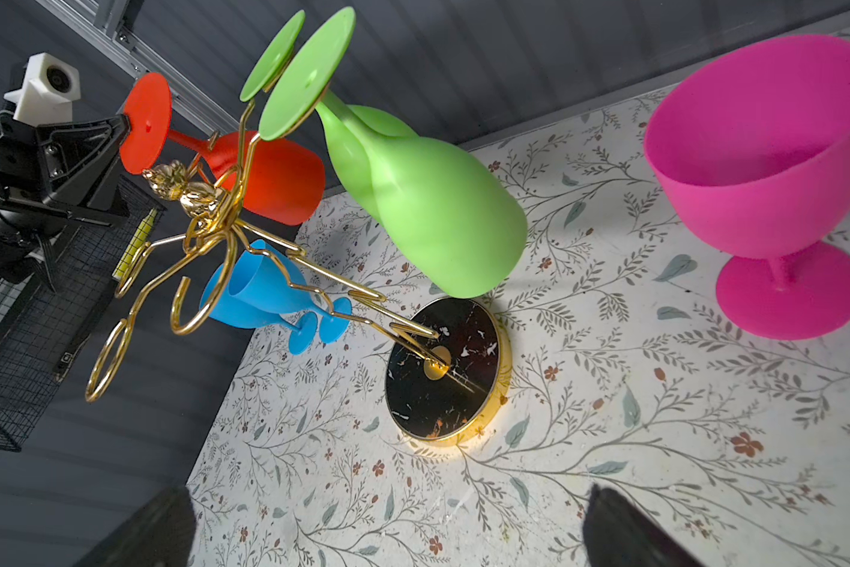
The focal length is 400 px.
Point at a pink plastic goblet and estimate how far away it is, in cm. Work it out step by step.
Pixel: (756, 145)
Edge pixels: (747, 331), (766, 41)
Size in the image = √((766 − 747)² + (331 − 41)²) = 291 px
True size ≈ 18.2 cm
Distance from the camera = focal length × true size / size in the image = 400 × 18.2 / 291 = 25.0 cm
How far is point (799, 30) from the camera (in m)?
0.364
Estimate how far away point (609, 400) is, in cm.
32.7
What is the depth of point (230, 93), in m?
0.772
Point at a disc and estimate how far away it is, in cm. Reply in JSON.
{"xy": [444, 408], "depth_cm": 40.4}
